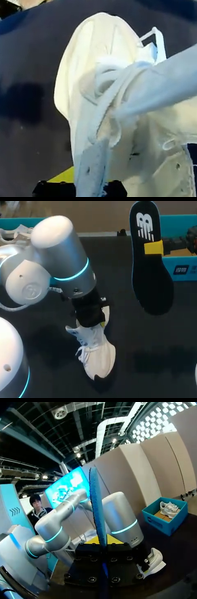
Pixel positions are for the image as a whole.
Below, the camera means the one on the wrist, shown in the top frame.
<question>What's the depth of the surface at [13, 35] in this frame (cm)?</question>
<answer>roughly 29.5 centimeters</answer>
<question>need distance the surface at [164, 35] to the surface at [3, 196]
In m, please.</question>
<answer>roughly 0.509 meters</answer>
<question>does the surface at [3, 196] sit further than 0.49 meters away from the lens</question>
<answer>no</answer>
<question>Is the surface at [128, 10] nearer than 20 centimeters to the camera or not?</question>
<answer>no</answer>
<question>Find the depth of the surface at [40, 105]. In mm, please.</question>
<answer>roughly 251 millimeters</answer>
